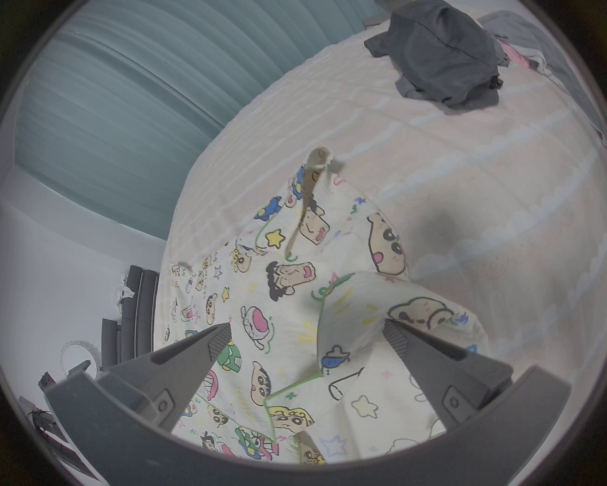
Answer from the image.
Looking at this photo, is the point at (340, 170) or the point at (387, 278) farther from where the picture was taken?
the point at (340, 170)
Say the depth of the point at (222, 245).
28.2 centimeters
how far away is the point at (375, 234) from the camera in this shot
11.9 centimeters
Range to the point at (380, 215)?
12.2 centimeters
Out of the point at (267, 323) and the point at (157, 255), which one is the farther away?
the point at (157, 255)
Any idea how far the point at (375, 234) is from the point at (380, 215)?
1.7 centimeters
